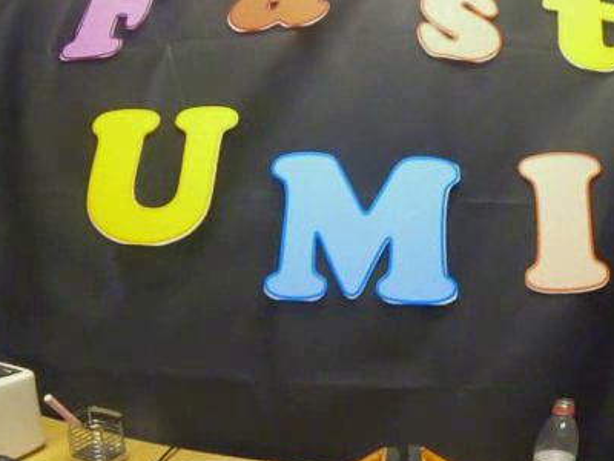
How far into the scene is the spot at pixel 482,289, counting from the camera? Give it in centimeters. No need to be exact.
85 centimeters
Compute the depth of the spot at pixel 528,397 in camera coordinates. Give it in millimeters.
808 millimeters
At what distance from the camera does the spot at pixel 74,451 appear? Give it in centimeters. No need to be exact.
70 centimeters
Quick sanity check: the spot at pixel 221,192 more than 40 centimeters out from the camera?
yes
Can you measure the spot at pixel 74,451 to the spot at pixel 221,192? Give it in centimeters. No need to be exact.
61 centimeters
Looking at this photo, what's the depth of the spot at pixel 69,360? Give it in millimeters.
960 millimeters
